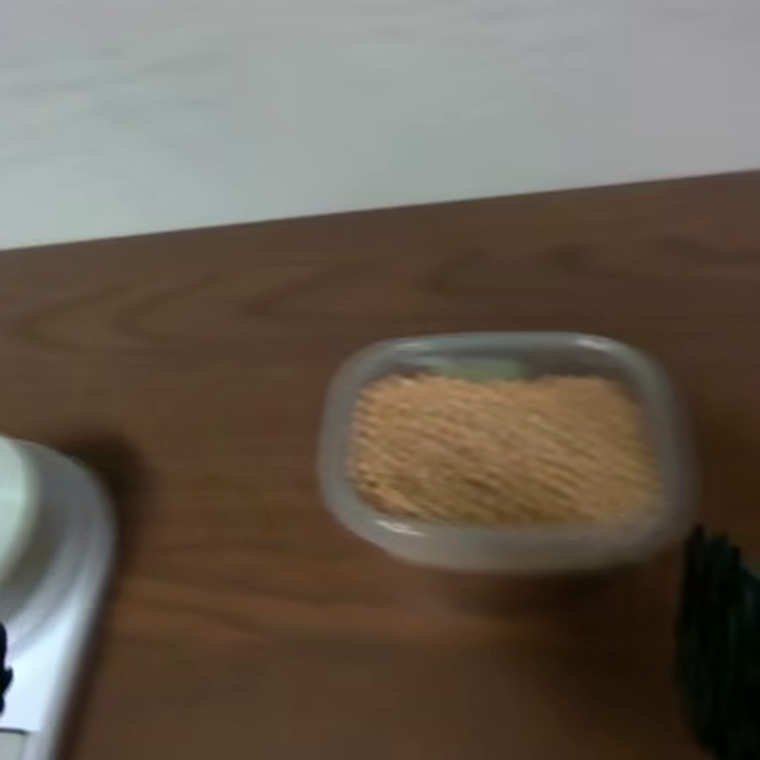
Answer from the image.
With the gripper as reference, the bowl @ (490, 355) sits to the right.
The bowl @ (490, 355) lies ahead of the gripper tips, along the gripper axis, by 10 inches.
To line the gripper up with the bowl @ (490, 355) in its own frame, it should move 3 inches to the right and 3 inches down.
